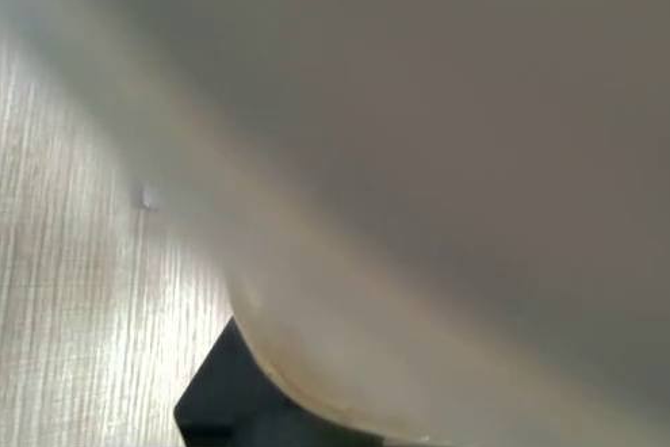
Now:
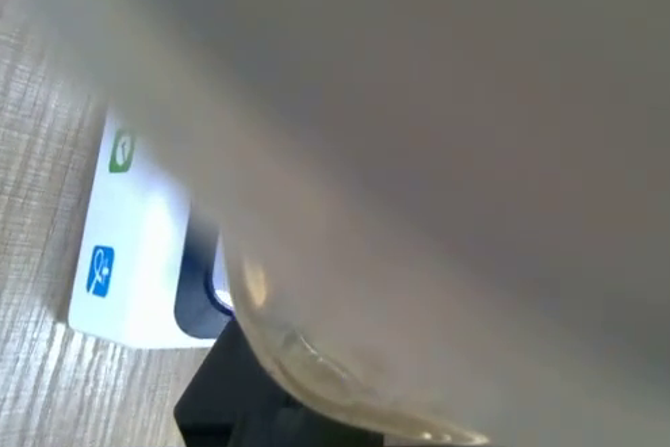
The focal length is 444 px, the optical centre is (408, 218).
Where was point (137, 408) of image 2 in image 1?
[183, 260]
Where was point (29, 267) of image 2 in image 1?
[112, 179]
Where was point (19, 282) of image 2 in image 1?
[109, 187]
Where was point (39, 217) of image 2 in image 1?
[113, 154]
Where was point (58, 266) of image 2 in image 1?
[127, 179]
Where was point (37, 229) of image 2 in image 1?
[113, 160]
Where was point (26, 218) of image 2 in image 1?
[107, 154]
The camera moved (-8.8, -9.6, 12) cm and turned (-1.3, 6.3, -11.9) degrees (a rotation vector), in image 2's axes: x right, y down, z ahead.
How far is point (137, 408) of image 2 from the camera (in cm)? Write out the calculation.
Match in image 1: (183, 260)
Lens distortion: small
With the camera's turn undone = (183, 260) rotated by (1.3, -6.3, 11.9) degrees = (115, 197)
Shift in y = 197 - 408 = -211 px
Pixels from centre = 197 - 218 = -21 px
Depth = (focal length * move down - pixels from centre * move ahead) / shift = (444 * (-9.6) - (-21) * 12) / (-211) = (-4262.4 - (-252)) / (-211) = -4010.4 / (-211) = 19.0 cm
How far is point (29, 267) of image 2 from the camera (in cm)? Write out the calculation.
Match in image 1: (112, 179)
Lens distortion: small
With the camera's turn undone = (112, 179) rotated by (1.3, -6.3, 11.9) degrees = (52, 94)
Shift in y = 94 - 267 = -173 px
Pixels from centre = 94 - 218 = -124 px
Depth = (focal length * move down - pixels from centre * move ahead) / shift = (444 * (-9.6) - (-124) * 12) / (-173) = (-4262.4 - (-1488)) / (-173) = -2774.4 / (-173) = 16.0 cm
